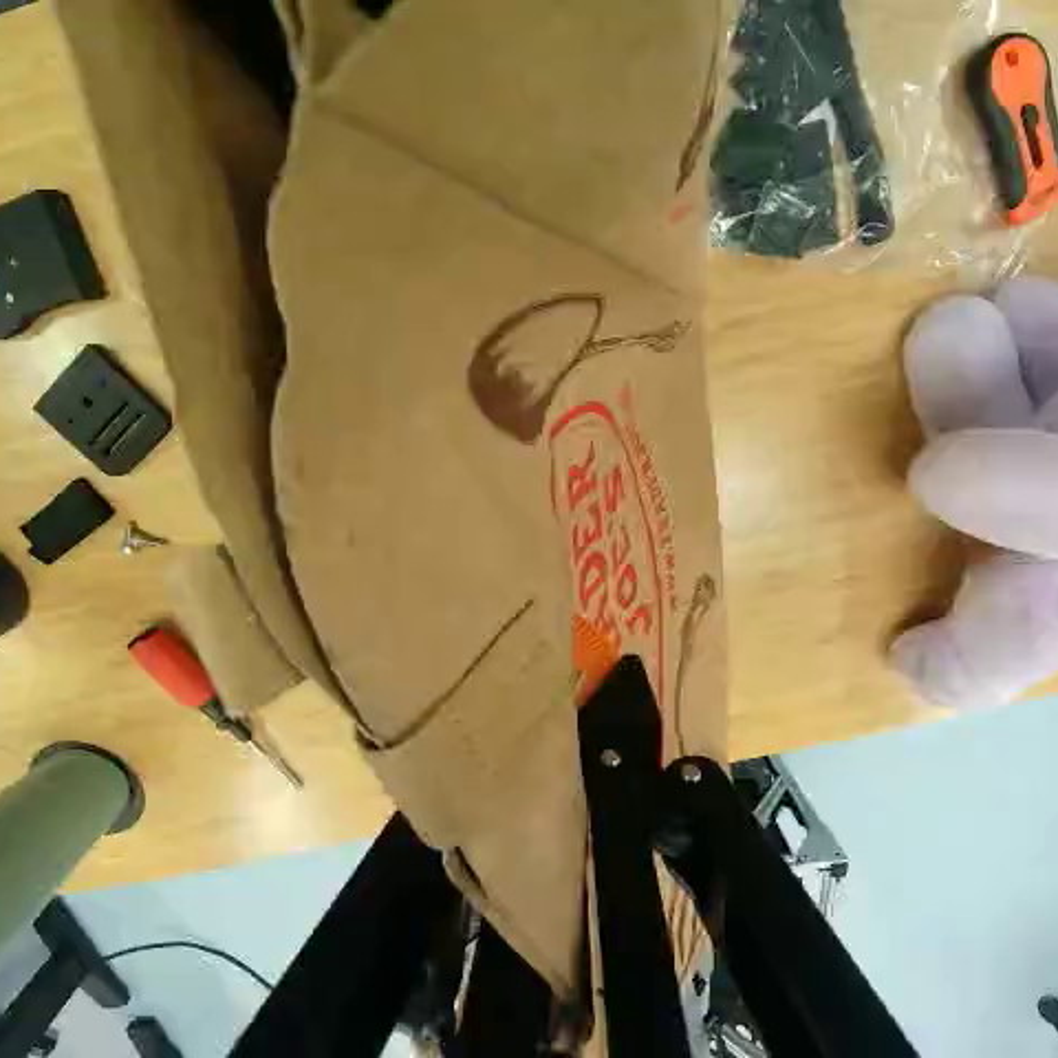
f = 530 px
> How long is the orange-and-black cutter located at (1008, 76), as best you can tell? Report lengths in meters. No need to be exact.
It's 0.10 meters long.
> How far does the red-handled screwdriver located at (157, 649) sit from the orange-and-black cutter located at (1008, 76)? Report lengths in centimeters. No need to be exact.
65 centimeters
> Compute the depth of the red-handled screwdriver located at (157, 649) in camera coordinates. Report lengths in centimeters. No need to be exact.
37 centimeters, roughly.
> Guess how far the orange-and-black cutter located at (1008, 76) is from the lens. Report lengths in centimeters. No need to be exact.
Its depth is about 30 centimeters.
